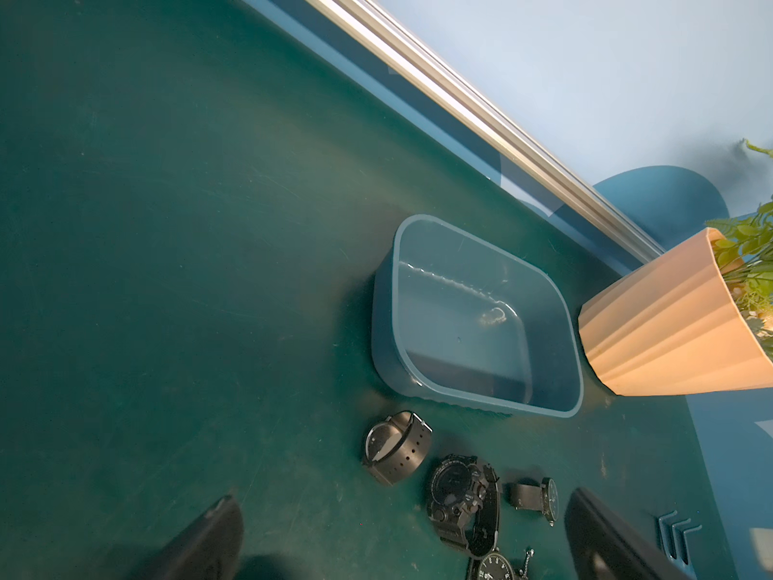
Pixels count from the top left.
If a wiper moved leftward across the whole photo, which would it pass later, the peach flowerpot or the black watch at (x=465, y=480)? The black watch.
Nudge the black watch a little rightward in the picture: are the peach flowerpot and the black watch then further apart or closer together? Closer together.
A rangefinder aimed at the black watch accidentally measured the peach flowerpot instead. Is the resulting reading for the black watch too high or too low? Too high.
